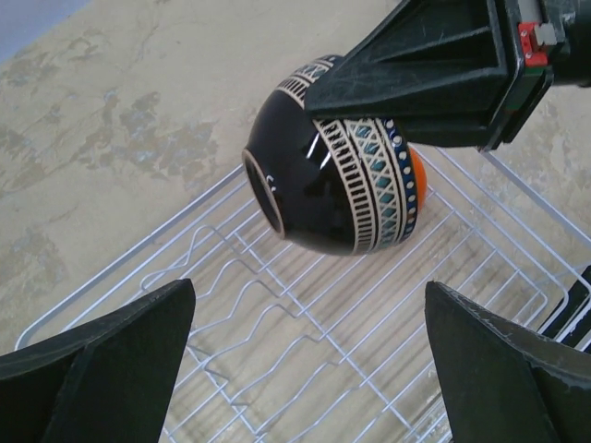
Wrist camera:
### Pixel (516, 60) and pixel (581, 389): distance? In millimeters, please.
132 mm

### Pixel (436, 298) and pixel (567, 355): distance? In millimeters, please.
52 mm

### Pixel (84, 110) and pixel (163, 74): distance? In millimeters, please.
108 mm

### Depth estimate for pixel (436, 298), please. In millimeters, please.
127 mm

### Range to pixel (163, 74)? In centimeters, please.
52.8 cm

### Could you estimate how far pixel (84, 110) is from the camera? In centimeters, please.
52.0 cm

